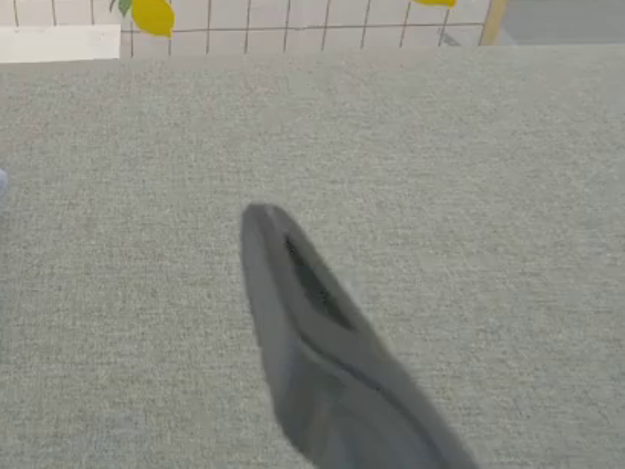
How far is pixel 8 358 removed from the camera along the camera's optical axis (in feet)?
0.817

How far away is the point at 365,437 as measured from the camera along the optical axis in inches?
3.12

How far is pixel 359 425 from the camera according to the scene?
80 mm

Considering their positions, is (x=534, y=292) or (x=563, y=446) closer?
(x=563, y=446)

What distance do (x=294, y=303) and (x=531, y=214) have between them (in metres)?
0.267

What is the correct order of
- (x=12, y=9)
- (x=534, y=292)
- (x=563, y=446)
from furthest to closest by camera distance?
(x=12, y=9), (x=534, y=292), (x=563, y=446)

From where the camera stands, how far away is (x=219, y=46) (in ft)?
3.212

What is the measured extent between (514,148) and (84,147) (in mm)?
198

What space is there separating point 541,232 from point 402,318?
0.262 feet

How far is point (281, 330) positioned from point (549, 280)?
23.9 cm

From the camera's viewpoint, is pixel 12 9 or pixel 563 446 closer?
pixel 563 446

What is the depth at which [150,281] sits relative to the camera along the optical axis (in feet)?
0.934

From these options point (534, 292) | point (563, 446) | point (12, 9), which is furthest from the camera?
point (12, 9)

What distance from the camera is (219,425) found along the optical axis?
24.4 centimetres

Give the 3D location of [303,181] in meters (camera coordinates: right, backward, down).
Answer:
(-0.005, -0.344, -0.024)

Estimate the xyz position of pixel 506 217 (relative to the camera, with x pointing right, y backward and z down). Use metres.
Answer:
(0.075, -0.341, -0.008)

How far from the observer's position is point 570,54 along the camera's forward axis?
0.496 m

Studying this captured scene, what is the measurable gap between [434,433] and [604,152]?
0.337 meters

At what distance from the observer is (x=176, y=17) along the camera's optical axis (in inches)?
36.99

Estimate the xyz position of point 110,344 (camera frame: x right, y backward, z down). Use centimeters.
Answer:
(-6.9, -26.0, 3.9)

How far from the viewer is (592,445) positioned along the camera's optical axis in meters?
0.264
